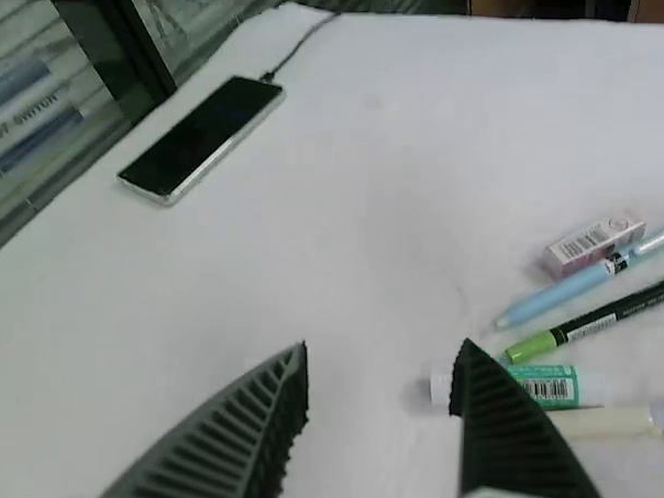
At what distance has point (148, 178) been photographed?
0.431 meters

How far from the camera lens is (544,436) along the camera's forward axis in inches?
3.57

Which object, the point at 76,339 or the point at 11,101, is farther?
the point at 11,101

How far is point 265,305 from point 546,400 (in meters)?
0.173

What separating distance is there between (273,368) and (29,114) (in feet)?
1.549

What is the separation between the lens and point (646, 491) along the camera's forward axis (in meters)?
0.210

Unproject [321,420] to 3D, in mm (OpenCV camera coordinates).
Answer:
(-6, 92, 265)

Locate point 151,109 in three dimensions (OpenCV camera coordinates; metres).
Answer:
(-0.191, -0.147, 0.528)

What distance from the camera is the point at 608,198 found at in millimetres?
308

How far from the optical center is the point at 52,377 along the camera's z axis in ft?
1.078

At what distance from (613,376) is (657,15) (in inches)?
40.41

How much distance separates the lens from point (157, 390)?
11.86 inches

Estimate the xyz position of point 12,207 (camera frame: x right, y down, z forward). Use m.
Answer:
(-0.309, -0.040, 0.482)

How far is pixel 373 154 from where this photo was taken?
0.388m

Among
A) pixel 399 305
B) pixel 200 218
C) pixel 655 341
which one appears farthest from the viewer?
pixel 200 218

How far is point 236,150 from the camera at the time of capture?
1.436 feet

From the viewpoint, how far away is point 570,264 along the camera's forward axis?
10.89 inches

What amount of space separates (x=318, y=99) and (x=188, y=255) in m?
0.188

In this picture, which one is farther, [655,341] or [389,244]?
[389,244]

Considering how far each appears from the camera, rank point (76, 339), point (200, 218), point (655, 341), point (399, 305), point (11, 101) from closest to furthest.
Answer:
point (655, 341), point (399, 305), point (76, 339), point (200, 218), point (11, 101)

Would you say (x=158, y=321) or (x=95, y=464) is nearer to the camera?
(x=95, y=464)

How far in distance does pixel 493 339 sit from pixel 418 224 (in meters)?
0.096

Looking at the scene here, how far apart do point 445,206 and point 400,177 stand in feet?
0.146
